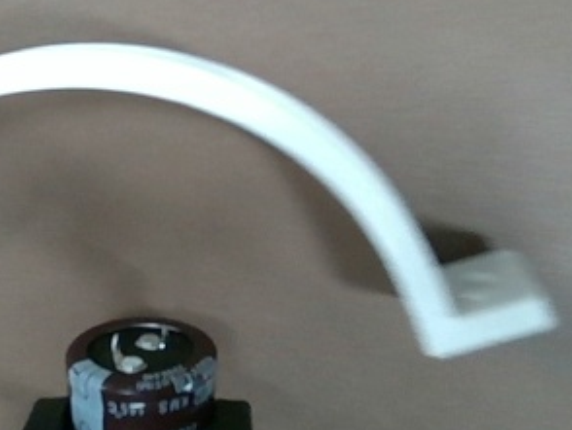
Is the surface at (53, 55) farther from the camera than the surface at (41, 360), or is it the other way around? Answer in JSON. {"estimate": "surface at (41, 360)"}
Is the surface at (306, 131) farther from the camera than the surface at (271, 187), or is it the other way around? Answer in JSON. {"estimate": "surface at (271, 187)"}
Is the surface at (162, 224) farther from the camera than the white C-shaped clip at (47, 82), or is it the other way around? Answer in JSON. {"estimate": "surface at (162, 224)"}
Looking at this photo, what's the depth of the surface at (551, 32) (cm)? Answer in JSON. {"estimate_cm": 16.9}
